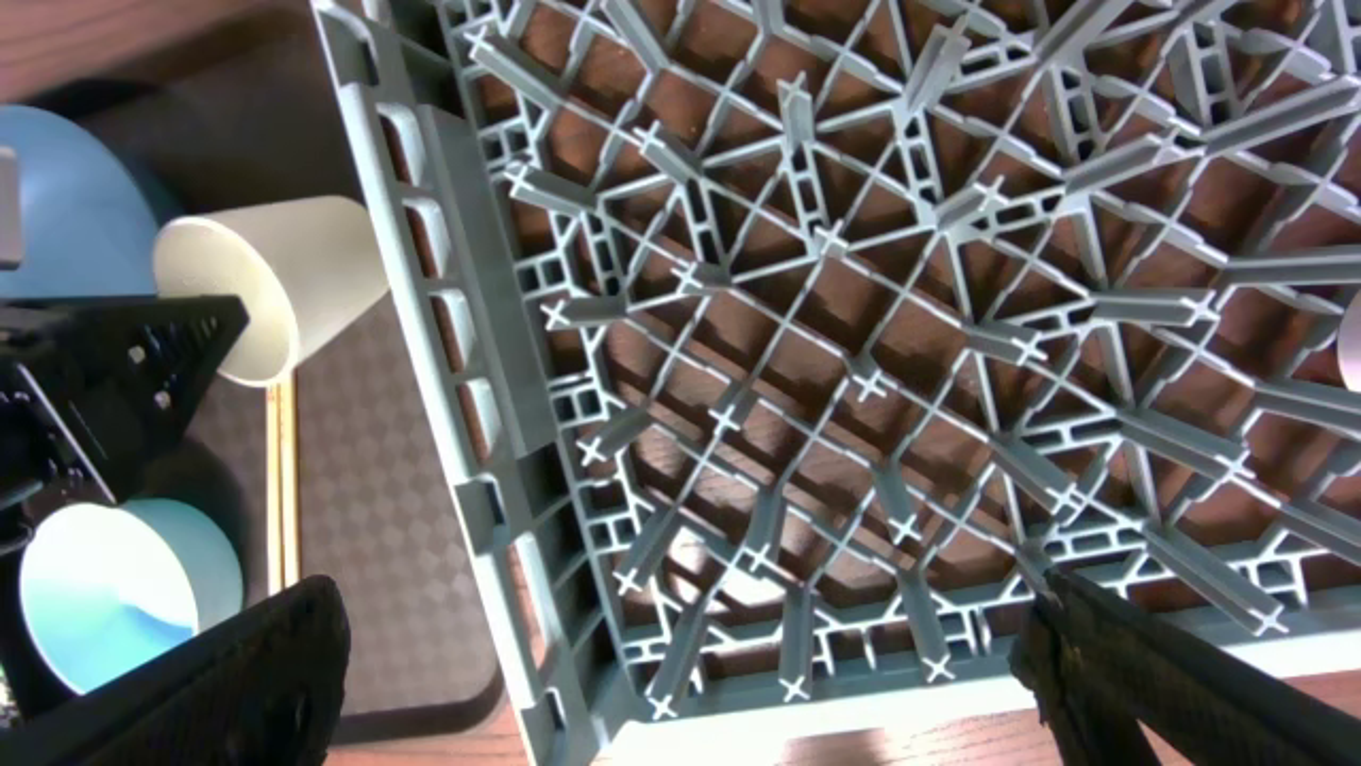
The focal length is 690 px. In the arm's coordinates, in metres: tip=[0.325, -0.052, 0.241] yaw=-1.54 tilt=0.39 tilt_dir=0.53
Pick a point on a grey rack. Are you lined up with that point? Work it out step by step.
Grey rack: at (645, 269)
Spot straight below the gripper: (774, 407)
Gap right in the image ≈ -0.063 m
Gap up in the image ≈ 0.067 m
Image right, in the arm's axes = (cos(yaw), sin(yaw)) = (cos(-1.54), sin(-1.54)) = (0.031, -1.000)
Image up, in the arm's axes = (-sin(yaw), cos(yaw)) = (1.000, 0.031)
Move = gap right × image right + gap up × image up = -0.063 × (0.031, -1.000) + 0.067 × (1.000, 0.031) = (0.065, 0.065) m
New position = tip + move = (0.325, -0.052) + (0.065, 0.065) = (0.390, 0.013) m
Length of the move = √(0.065² + 0.065²) = 0.092 m
Lined up (within 0.02 m)? 0.092 ≥ 0.02, so no
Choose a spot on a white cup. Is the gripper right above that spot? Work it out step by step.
White cup: at (286, 254)
Spot straight below the gripper: (774, 407)
Gap right in the image ≈ -0.206 m
Gap up in the image ≈ 0.070 m
Image right, in the arm's axes = (cos(yaw), sin(yaw)) = (cos(-1.54), sin(-1.54)) = (0.031, -1.000)
Image up, in the arm's axes = (-sin(yaw), cos(yaw)) = (1.000, 0.031)
Move = gap right × image right + gap up × image up = -0.206 × (0.031, -1.000) + 0.070 × (1.000, 0.031) = (0.064, 0.208) m
New position = tip + move = (0.325, -0.052) + (0.064, 0.208) = (0.389, 0.156) m
Length of the move = √(0.064² + 0.208²) = 0.218 m
Lined up (within 0.02 m)? 0.218 ≥ 0.02, so no
